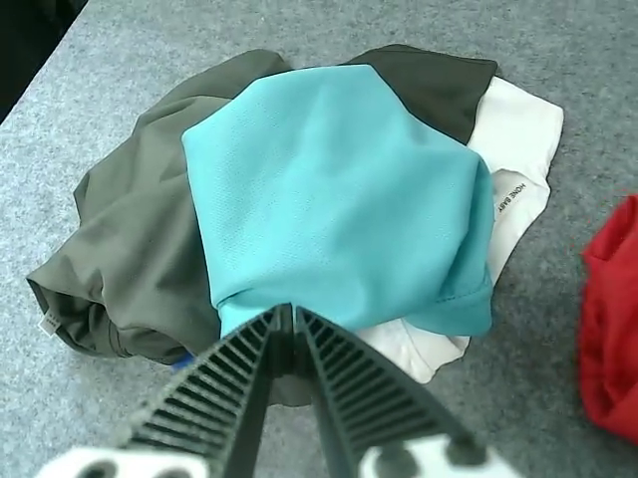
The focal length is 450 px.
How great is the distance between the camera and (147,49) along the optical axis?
42.0 cm

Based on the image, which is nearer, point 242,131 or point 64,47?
point 242,131

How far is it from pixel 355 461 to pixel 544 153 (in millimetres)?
278

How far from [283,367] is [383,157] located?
0.132 m

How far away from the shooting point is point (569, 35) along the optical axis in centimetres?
34.6

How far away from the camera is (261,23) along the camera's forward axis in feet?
1.339

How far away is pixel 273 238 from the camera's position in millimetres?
210

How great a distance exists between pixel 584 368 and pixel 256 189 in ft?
0.677

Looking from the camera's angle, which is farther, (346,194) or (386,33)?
(386,33)

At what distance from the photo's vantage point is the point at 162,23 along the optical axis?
1.411 feet

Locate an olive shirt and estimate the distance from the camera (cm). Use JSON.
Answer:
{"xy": [129, 240], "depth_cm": 24.5}

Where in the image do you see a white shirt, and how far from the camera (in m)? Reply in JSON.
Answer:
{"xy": [519, 149], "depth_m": 0.300}

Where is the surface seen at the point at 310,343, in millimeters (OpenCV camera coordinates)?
(-2, 26, 113)

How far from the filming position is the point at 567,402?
25.4 centimetres

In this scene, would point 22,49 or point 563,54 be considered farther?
point 22,49

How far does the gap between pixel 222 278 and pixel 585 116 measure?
27.8 cm

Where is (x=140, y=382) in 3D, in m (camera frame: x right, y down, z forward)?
(-0.118, 0.095, 0.301)

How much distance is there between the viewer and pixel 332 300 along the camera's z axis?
0.673 feet

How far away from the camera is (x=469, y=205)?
22.1 cm

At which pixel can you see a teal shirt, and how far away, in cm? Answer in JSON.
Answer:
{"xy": [339, 189], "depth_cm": 21.3}
